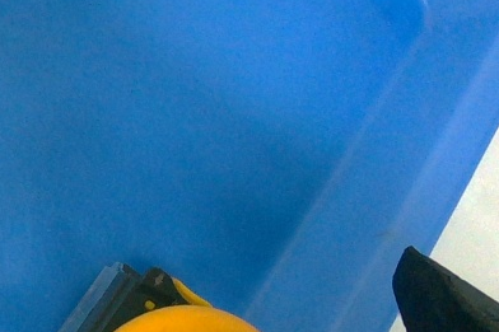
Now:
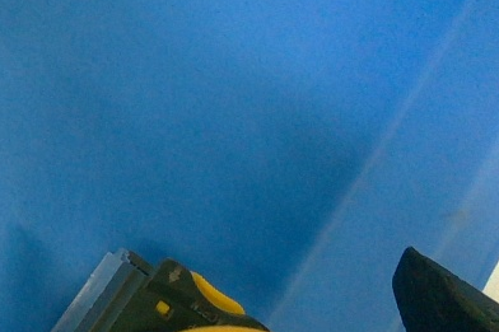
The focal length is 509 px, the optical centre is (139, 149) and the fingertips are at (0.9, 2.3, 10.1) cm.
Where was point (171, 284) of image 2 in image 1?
[156, 286]
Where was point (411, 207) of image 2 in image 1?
[356, 227]
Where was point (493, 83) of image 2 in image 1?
[424, 122]
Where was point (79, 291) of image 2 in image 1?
[82, 298]
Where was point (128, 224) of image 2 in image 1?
[124, 241]
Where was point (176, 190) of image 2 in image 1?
[166, 210]
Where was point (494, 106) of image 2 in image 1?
[423, 140]
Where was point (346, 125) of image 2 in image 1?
[312, 153]
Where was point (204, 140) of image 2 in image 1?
[193, 167]
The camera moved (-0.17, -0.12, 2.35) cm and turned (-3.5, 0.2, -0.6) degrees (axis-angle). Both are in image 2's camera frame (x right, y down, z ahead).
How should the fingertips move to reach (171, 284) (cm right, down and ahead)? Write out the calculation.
Match in image 1: (156, 286)
Lens distortion: small
Without the rotation = (156, 286) rotated by (3.5, -0.2, 0.6) degrees = (153, 253)
Disparity in y = 253 - 284 = -31 px
Pixels from centre = 253 - 149 = 104 px
Depth = (focal length * move down - pixels from centre * move ahead) / disparity = (509 * (-0.12) - 104 * 2.35) / (-31) = (-61.08 - 244.4) / (-31) = -305.48 / (-31) = 9.9 cm
Right of the camera = (x - centre x) * depth / focal length = (171 - 139) * 9.9 / 509 = 0.6 cm
Down from the camera = (y - centre y) * depth / focal length = (284 - 149) * 9.9 / 509 = 2.6 cm
From the fingertips = (right, down, depth) - fingertips = (0.6, 2.6, 9.9) - (0.9, 2.3, 10.1) = (-0.3, 0.3, -0.2) cm
Would the fingertips close on that exact spot? yes
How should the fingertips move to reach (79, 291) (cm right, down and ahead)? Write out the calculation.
Match in image 1: (82, 298)
Lens distortion: small
Without the rotation = (82, 298) rotated by (3.5, -0.2, 0.6) degrees = (80, 264)
Disparity in y = 264 - 291 = -27 px
Pixels from centre = 264 - 149 = 115 px
Depth = (focal length * move down - pixels from centre * move ahead) / disparity = (509 * (-0.12) - 115 * 2.35) / (-27) = (-61.08 - 270.25) / (-27) = -331.33 / (-27) = 12.3 cm
Right of the camera = (x - centre x) * depth / focal length = (79 - 139) * 12.3 / 509 = -1.4 cm
Down from the camera = (y - centre y) * depth / focal length = (291 - 149) * 12.3 / 509 = 3.4 cm
From the fingertips = (right, down, depth) - fingertips = (-1.4, 3.4, 12.3) - (0.9, 2.3, 10.1) = (-2.3, 1.1, 2.2) cm
Would the fingertips close on that exact spot? no
